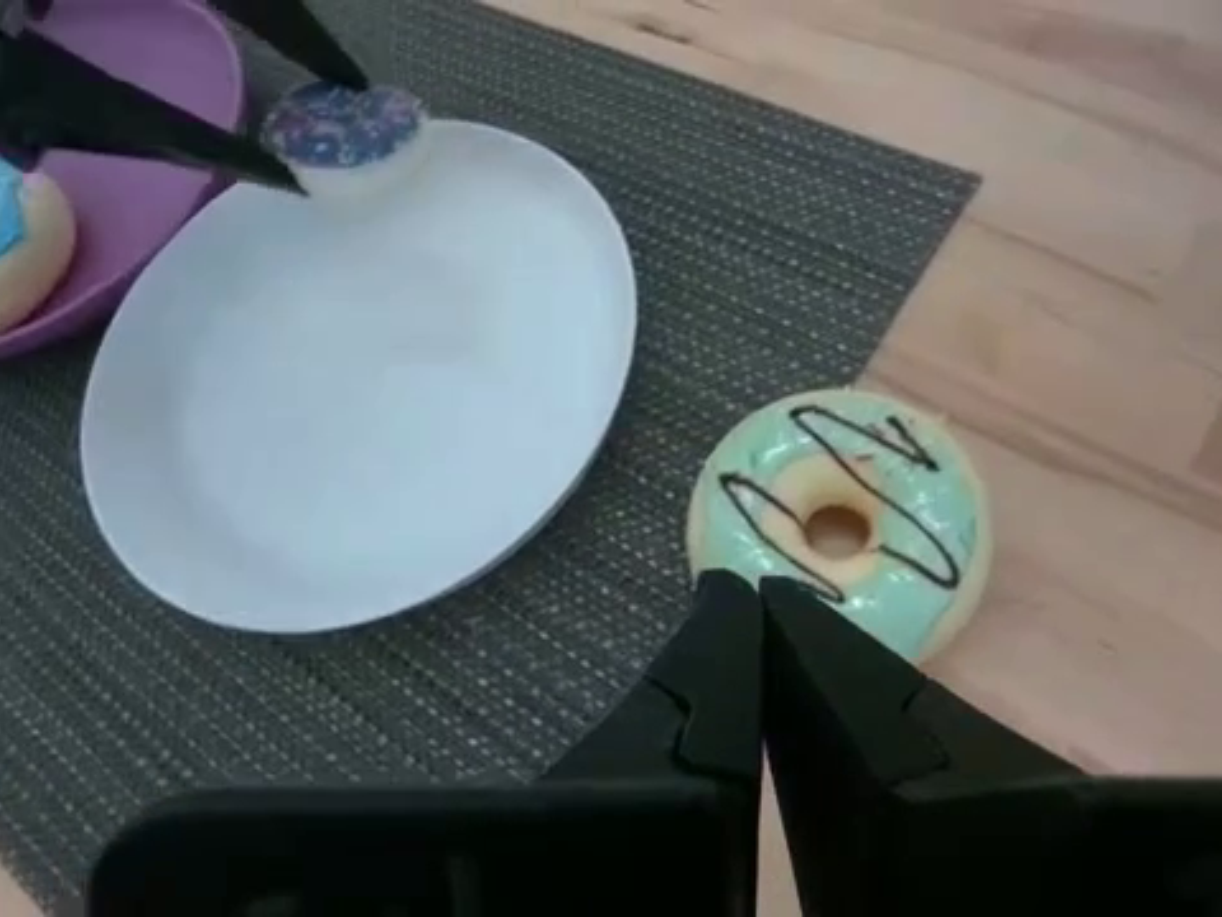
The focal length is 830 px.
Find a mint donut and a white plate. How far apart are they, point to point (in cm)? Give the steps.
Mint donut: at (841, 495), depth ≈ 22.9 cm
White plate: at (355, 390), depth ≈ 29.4 cm
Offset across the image ≈ 16.3 cm
Depth offset = 29.4 − 22.9 = 6.5 cm
Distance = √(offset across the image² + depth offset²) = √(16.3² + 6.5²) = 17.5 cm
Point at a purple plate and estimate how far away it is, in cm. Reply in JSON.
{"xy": [156, 39], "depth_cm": 37.8}
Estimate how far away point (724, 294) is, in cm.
29.0
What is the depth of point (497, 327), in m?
0.294
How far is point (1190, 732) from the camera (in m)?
0.213
